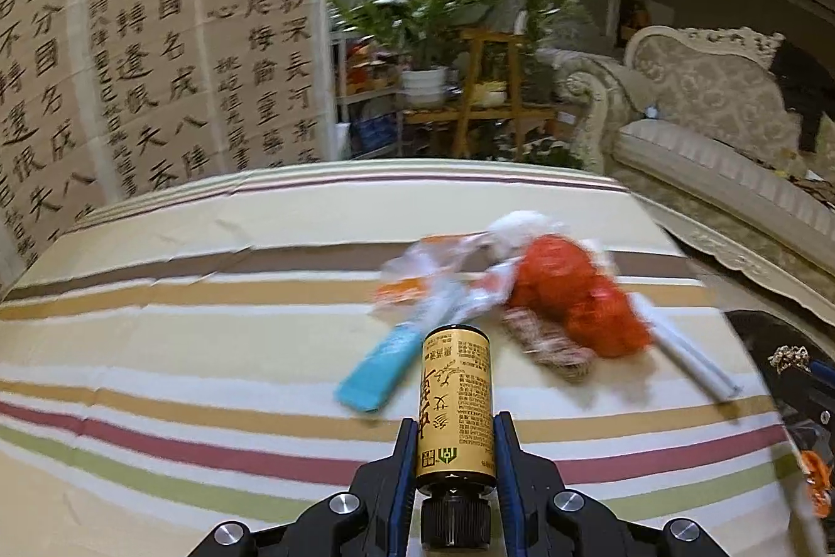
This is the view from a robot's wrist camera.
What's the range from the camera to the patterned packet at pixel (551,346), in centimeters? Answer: 18.1
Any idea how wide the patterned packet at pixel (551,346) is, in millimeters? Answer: 21
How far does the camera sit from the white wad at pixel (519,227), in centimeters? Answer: 22.4
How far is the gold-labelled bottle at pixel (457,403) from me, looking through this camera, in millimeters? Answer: 111
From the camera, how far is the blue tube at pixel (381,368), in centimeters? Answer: 17.6
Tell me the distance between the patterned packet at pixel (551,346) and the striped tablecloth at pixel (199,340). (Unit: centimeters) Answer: 19.7
